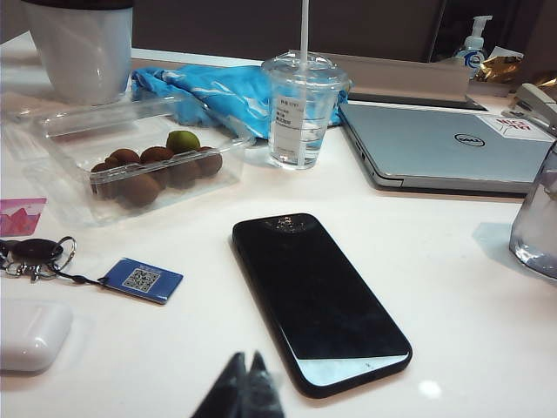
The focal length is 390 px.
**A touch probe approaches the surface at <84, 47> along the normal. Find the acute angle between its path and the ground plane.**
11 deg

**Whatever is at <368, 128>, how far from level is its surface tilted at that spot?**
1 deg

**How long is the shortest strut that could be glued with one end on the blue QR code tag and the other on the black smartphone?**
4.7 cm

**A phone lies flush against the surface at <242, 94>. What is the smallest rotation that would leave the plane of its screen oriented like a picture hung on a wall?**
78 deg

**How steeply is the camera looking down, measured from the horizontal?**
34 deg

